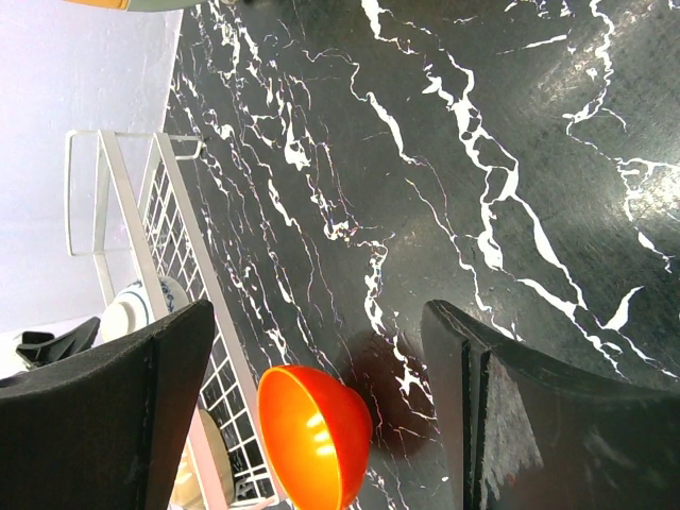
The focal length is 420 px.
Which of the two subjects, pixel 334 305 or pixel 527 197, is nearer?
pixel 527 197

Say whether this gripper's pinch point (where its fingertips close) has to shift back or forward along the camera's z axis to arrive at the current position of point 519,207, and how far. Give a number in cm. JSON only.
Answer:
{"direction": "forward", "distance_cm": 4.9}

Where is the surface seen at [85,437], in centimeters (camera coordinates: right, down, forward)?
(-4.4, 3.1, 7.1)

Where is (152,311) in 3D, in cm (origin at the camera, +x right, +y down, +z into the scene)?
(-16.2, 4.6, 35.9)

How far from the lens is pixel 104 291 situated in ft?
1.975

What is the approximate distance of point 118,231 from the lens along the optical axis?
79.2 cm

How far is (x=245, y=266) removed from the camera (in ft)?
1.492

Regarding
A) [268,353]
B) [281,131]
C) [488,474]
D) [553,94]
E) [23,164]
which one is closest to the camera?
[488,474]

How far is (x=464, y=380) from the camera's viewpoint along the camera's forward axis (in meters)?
0.106

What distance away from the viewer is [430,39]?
0.735 ft

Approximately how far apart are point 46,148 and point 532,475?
705 millimetres

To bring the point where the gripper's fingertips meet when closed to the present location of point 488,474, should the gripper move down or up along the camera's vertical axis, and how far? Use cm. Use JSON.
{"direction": "down", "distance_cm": 3.1}

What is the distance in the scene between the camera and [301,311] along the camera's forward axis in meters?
0.375

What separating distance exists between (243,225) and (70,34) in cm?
30.4

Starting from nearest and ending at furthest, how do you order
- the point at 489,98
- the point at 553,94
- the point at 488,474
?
the point at 488,474 < the point at 553,94 < the point at 489,98

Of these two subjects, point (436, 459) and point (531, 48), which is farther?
point (436, 459)

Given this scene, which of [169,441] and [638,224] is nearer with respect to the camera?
[169,441]

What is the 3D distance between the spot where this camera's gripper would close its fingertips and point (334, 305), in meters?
0.185

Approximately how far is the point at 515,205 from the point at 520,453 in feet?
0.484

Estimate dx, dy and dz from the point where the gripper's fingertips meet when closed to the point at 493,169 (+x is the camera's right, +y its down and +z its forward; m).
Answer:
(0.084, -0.061, 0.057)

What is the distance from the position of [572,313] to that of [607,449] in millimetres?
146

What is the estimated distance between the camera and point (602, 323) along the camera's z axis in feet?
0.578

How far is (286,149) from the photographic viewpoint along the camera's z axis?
0.355m

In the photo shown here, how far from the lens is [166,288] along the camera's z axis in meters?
0.395

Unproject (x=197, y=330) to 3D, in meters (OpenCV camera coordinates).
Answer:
(-0.045, 0.022, 0.130)

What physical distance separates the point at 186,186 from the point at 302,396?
358 mm

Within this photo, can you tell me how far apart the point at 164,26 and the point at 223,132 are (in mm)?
180
